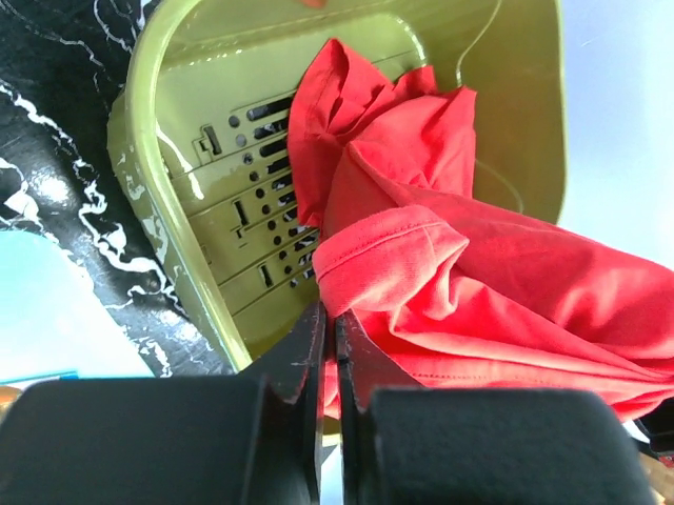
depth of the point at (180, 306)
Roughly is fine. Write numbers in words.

thirty-five centimetres

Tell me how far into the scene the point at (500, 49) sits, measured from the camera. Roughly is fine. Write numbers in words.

forty centimetres

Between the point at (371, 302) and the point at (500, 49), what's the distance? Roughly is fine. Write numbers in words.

thirty-seven centimetres

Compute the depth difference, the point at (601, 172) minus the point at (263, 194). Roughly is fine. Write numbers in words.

seventeen centimetres

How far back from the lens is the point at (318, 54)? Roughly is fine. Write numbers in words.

thirty-seven centimetres

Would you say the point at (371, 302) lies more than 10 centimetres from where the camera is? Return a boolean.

true

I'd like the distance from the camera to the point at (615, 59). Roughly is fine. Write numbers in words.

forty-four centimetres

